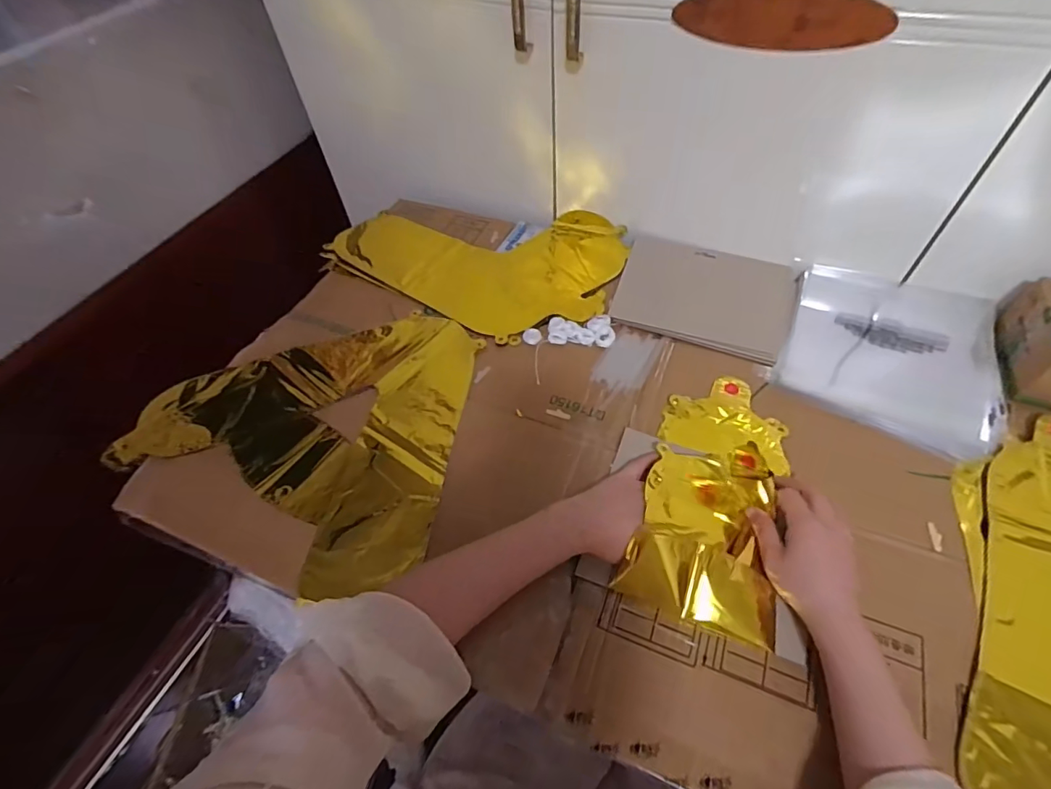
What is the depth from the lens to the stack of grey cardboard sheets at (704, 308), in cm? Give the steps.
Edge pixels: (622, 273), (792, 322)
Real size across the line of sight ≈ 22.2 cm
Apparent size = √((792 − 622)² + (322 − 273)²) = 177 px
Focal length ≈ 500 px
Distance = focal length × real size / apparent size = 500 × 22.2 / 177 = 62.7 cm
